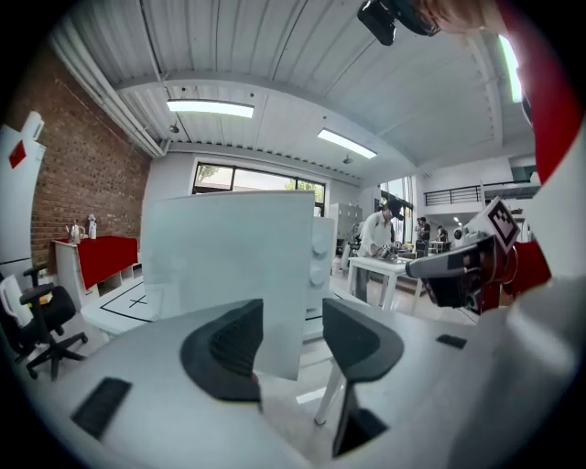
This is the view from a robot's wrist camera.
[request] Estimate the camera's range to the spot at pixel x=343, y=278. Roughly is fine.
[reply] 2.93 m
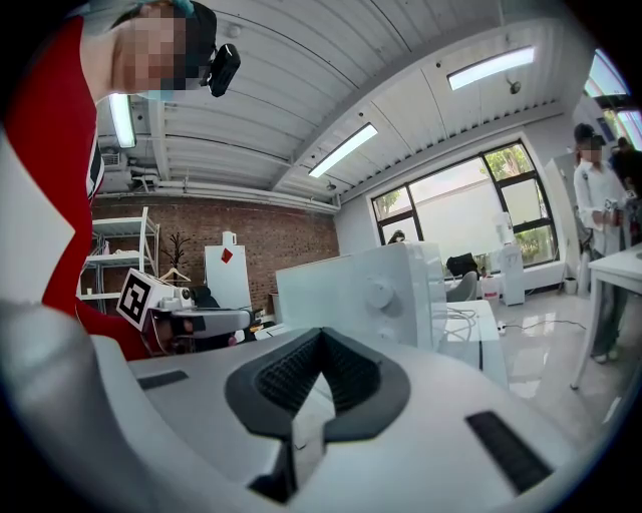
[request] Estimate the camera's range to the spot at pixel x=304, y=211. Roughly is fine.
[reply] 3.50 m
